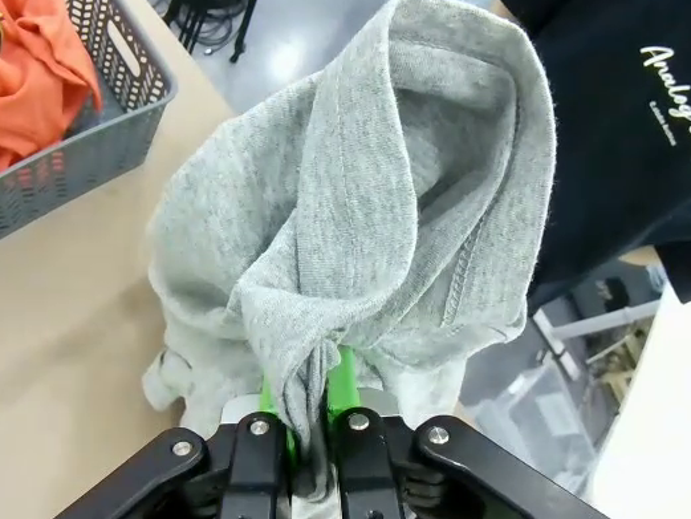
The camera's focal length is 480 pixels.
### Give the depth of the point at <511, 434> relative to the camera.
1.638 meters

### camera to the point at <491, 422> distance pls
1.594 meters

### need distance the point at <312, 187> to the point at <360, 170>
0.013 meters

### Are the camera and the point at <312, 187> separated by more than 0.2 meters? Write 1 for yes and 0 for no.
0

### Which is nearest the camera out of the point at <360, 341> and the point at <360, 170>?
The point at <360, 170>

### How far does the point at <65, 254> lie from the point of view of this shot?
0.429 meters

